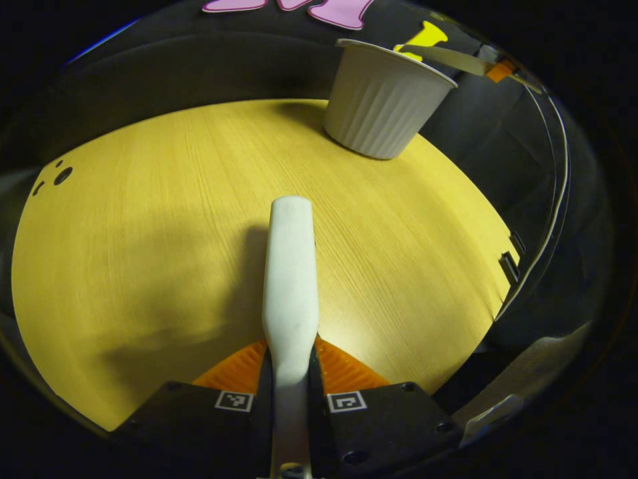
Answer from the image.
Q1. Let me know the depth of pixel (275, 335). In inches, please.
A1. ~4.1 inches

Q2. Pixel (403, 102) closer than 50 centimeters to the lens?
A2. yes

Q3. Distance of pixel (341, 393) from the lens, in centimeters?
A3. ~7.0 centimeters

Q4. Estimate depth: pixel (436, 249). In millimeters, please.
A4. ~284 millimeters

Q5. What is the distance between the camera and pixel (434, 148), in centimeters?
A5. ~51.3 centimeters

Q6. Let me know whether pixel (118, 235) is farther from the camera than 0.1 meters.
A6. yes

